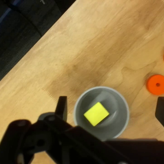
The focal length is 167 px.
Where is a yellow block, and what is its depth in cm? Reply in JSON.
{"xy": [96, 114], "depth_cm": 28.6}
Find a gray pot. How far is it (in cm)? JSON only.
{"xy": [116, 118], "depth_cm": 29.9}
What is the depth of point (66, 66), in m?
0.323
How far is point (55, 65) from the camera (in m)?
0.325
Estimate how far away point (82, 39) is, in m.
0.319
